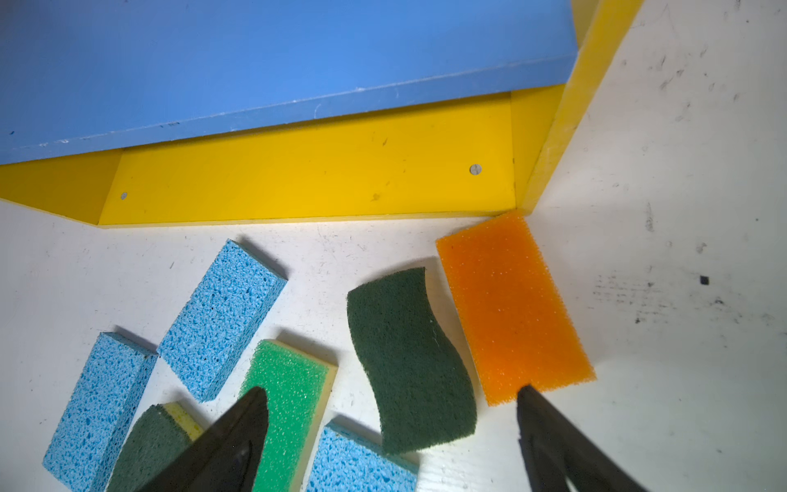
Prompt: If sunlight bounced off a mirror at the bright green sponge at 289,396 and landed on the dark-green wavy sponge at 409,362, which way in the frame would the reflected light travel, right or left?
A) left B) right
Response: B

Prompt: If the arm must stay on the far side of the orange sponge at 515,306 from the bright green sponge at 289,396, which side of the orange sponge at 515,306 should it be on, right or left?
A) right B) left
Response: A

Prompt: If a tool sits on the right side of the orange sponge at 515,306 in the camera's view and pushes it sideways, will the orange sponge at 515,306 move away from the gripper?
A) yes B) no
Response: B

